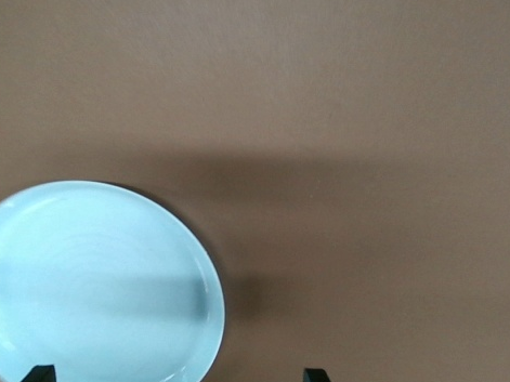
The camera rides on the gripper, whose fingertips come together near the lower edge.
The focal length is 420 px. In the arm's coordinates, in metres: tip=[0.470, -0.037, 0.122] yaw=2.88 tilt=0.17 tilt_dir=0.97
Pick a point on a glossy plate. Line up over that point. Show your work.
Glossy plate: at (82, 278)
Going straight down, the gripper lands at: (203, 267)
Gap right in the picture ≈ -0.085 m
Gap up in the picture ≈ -0.010 m
Picture right, in the arm's axes = (cos(yaw), sin(yaw)) = (cos(2.88), sin(2.88)) = (-0.966, 0.259)
Picture up, in the arm's axes = (-sin(yaw), cos(yaw)) = (-0.259, -0.966)
Move = gap right * picture right + gap up * picture up = -0.085 * (-0.966, 0.259) + (-0.010) * (-0.259, -0.966) = (0.085, -0.012) m
Target = tip + move = (0.470, -0.037) + (0.085, -0.012) = (0.555, -0.049) m
Length of the move = sqrt(0.085^2 + (-0.012)^2) = 0.086 m
Lined up before the move (within 0.02 m)? 0.086 >= 0.02, so no
